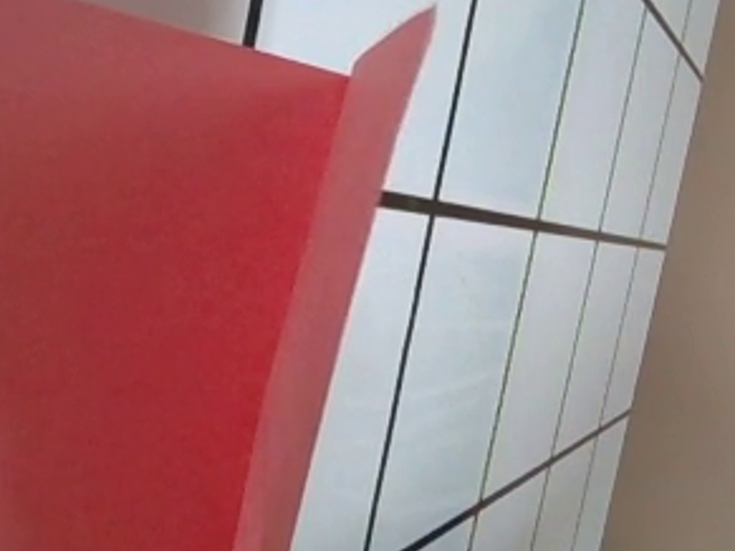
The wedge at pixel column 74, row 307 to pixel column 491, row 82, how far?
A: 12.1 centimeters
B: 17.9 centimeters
B
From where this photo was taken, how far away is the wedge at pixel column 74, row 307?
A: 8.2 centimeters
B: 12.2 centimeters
B
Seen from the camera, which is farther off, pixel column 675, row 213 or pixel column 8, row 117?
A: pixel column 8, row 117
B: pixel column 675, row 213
B
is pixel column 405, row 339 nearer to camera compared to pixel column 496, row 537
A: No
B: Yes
B
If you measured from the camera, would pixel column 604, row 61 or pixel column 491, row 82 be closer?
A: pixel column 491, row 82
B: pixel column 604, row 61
A
